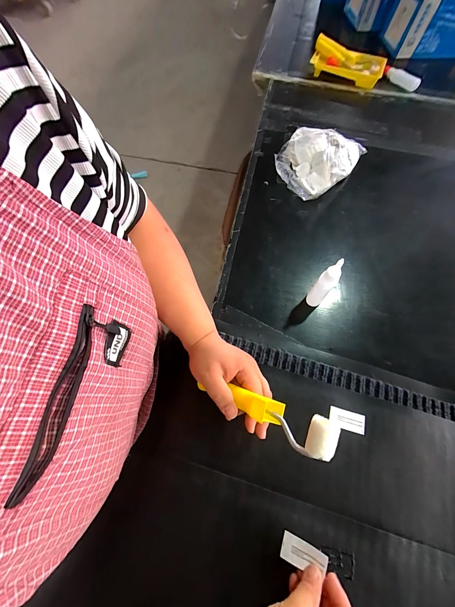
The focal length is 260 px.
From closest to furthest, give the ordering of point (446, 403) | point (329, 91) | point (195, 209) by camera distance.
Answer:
point (446, 403)
point (329, 91)
point (195, 209)

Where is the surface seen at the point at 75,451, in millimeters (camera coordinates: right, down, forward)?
(-116, 113, 198)

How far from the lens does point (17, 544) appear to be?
172mm

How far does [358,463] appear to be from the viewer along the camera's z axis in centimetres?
35.2

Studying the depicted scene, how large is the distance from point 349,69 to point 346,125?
194 millimetres

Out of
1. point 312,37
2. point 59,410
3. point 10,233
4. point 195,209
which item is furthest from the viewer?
point 195,209

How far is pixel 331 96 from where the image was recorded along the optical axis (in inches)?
27.96

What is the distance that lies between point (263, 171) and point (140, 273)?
44.0cm

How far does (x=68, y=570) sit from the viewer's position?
0.30m

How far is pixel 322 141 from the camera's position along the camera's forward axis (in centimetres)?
53.8

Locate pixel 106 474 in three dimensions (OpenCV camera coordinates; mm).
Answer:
(-112, 158, 240)

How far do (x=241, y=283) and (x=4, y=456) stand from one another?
1.266ft

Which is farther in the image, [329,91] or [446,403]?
[329,91]

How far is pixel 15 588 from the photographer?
0.595 ft

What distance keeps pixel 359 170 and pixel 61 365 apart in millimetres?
668

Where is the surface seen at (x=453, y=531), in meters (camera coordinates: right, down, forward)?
(0.275, 0.279, 0.317)

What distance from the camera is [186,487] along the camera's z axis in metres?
0.34

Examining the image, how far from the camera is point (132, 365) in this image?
10.48 inches

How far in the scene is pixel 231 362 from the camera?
0.33 m

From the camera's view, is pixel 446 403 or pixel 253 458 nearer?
pixel 253 458

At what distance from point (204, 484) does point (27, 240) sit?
13.53 inches

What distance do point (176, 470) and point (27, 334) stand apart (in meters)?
0.28

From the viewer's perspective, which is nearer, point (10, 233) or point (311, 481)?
point (10, 233)
